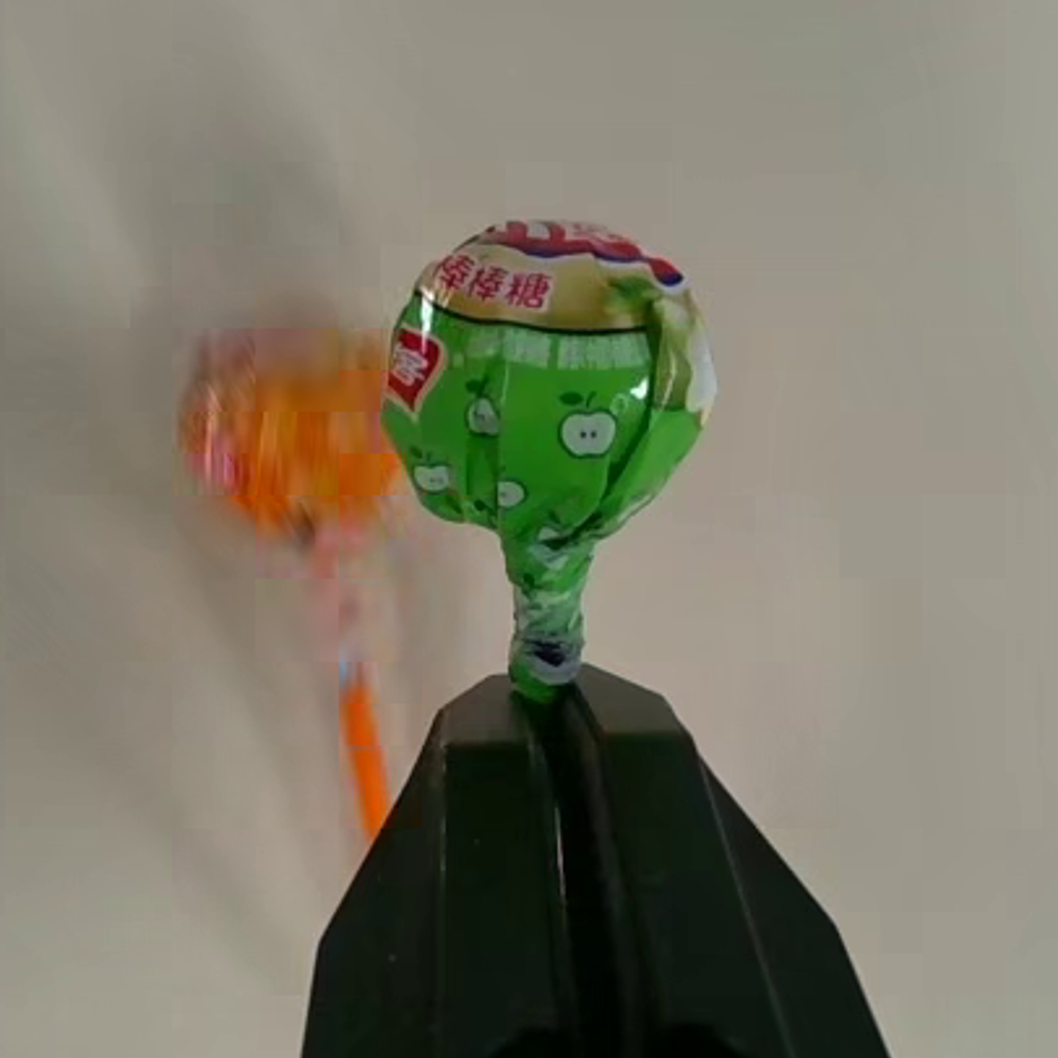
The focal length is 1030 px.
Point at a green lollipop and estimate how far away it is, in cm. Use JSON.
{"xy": [548, 397], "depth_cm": 8.0}
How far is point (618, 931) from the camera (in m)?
0.066
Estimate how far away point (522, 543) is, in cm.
8.6
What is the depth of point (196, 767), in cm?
13.8
